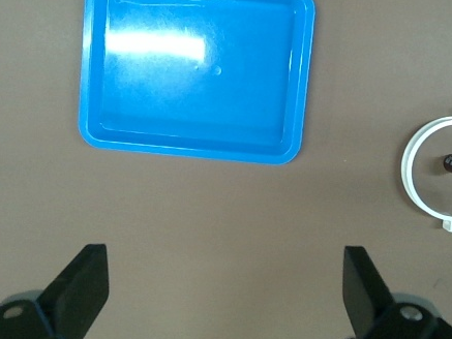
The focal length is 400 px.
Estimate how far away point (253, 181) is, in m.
0.633
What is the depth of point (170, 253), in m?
0.643
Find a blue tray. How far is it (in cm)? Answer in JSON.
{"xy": [196, 61], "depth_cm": 61.1}
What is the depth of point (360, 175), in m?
0.636
